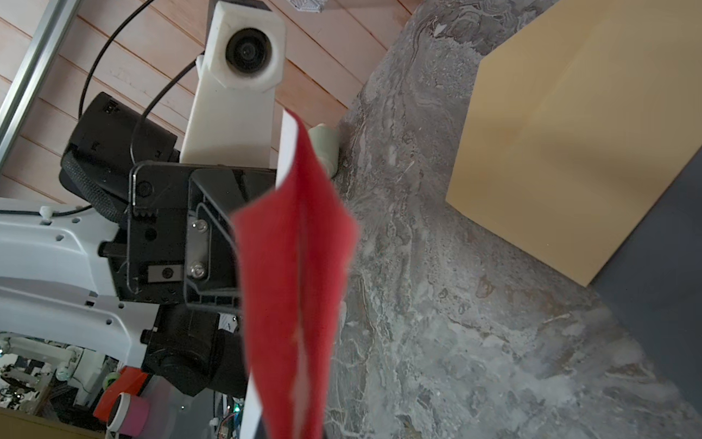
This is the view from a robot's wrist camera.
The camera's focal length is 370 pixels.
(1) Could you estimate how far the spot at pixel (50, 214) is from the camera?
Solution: roughly 9.9 inches
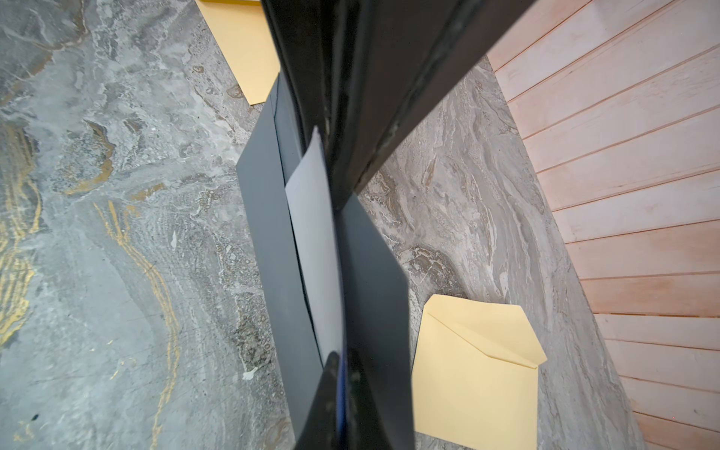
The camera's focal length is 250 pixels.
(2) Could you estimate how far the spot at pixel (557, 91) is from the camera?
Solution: roughly 17.8 inches
